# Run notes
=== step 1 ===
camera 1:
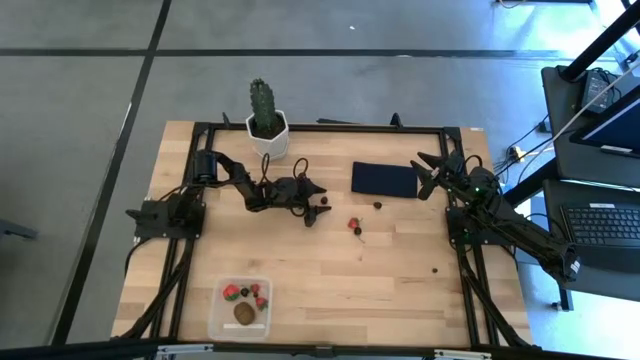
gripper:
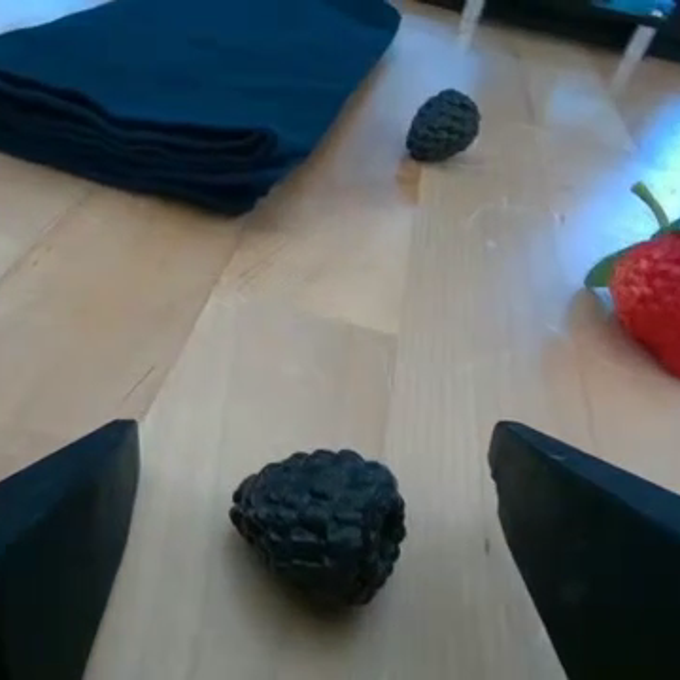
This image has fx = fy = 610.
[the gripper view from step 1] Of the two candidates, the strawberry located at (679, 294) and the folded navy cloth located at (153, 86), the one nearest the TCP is the strawberry.
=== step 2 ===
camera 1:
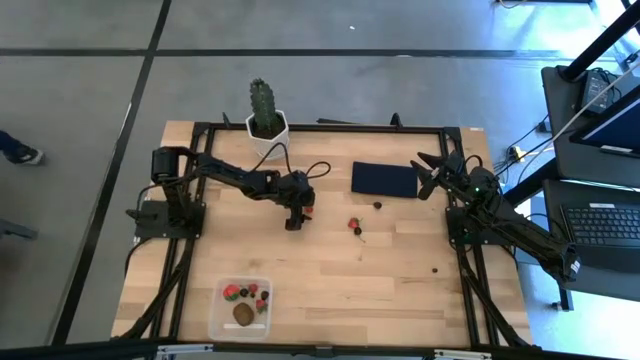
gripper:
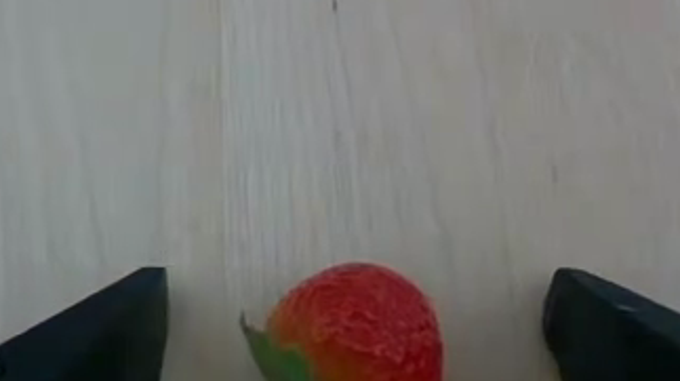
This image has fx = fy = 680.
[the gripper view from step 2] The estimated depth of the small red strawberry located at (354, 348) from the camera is 94 mm.
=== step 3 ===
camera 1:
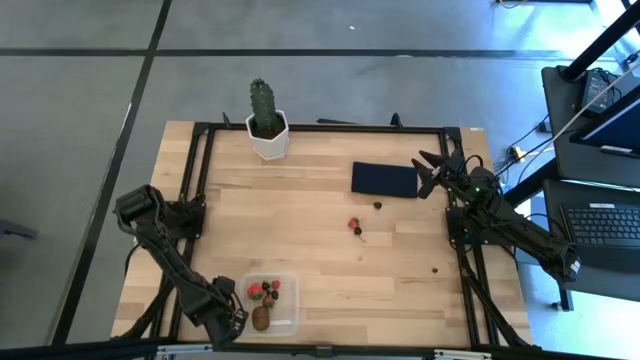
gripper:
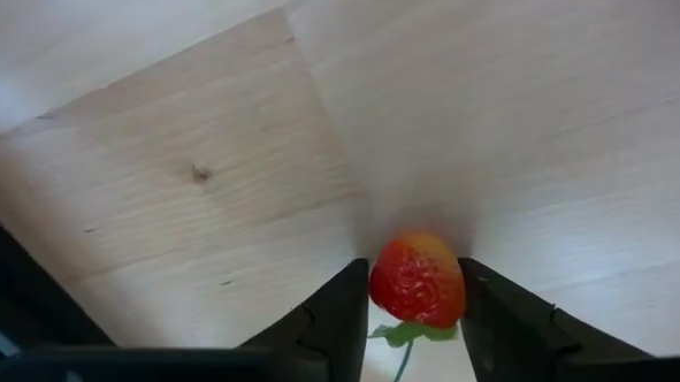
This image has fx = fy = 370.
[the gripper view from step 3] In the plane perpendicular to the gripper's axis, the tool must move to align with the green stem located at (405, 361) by 3 mm right and 42 mm down.
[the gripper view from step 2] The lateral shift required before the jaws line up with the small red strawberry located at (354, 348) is 3 mm left.
